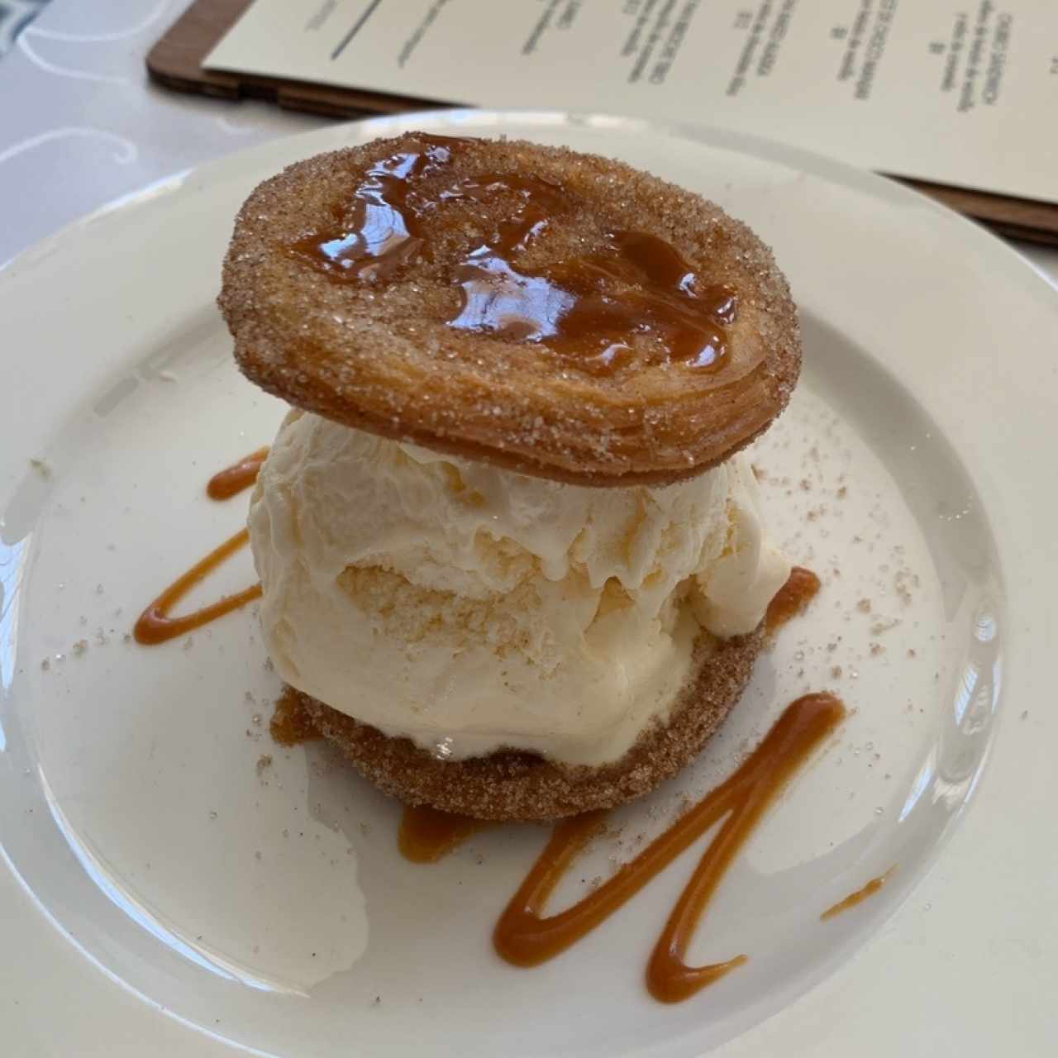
Q: Can you estimate how far the golden brown pastry at (511, 307) is from the vanilla ice cream scoop at (495, 593)?
A: About 44 mm apart.
Q: Next: overall length of the golden brown pastry at (511, 307).
A: Probably 82 mm.
Q: What is the real-world size of the vanilla ice cream scoop at its longest?
A: Around 77 mm, longest side.
